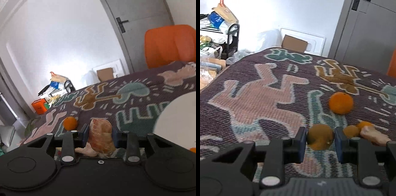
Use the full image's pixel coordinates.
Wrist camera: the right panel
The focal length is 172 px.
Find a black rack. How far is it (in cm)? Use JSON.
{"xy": [208, 33], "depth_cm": 145.1}
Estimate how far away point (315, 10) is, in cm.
152.8
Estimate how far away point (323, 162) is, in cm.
20.3
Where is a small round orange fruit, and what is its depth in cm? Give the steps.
Pixel: (320, 136)
Edge pixels: (320, 123), (320, 150)
Apparent size = 150 - 123 = 27 px
True size ≈ 2.1 cm
Depth = focal length · true size / apparent size = 172 · 2.1 / 27 = 13.4 cm
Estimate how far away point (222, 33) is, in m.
1.410
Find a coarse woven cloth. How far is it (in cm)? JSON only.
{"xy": [236, 107], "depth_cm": 23.7}
